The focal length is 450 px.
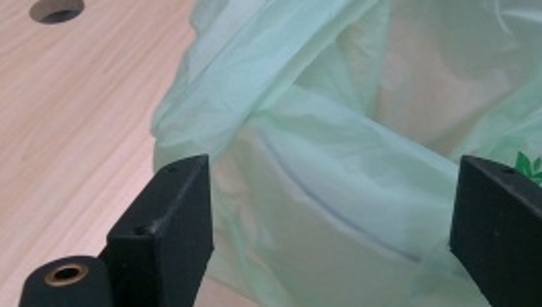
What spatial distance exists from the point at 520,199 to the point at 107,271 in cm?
7.2

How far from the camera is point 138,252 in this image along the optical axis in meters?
0.070

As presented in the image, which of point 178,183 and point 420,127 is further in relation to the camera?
point 420,127

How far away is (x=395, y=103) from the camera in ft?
0.732

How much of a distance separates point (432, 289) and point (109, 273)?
0.078 metres

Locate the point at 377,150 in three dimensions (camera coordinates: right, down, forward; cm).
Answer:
(3.0, -0.1, 12.3)

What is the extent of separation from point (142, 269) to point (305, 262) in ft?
0.237

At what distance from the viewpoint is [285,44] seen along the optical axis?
151 millimetres

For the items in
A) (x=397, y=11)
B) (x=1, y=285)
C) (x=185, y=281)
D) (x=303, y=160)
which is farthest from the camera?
(x=1, y=285)

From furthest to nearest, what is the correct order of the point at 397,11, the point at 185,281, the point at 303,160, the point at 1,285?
the point at 1,285 → the point at 397,11 → the point at 303,160 → the point at 185,281

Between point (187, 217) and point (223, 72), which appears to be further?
point (223, 72)

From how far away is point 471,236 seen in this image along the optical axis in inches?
3.63

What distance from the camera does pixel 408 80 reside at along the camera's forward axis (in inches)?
8.66

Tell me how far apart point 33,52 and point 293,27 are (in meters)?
0.323

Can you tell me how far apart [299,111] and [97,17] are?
1.195 feet

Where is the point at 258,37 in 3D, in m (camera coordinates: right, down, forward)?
(-0.004, -0.039, 0.152)

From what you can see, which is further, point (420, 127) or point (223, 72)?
point (420, 127)

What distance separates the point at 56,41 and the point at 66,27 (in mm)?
22

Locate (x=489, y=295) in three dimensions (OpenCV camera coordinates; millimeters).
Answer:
(44, 28, 85)

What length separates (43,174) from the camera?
1.030 ft

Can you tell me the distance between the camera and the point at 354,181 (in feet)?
0.397

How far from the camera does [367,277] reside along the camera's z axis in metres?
0.119

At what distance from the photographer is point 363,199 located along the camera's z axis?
0.388 feet
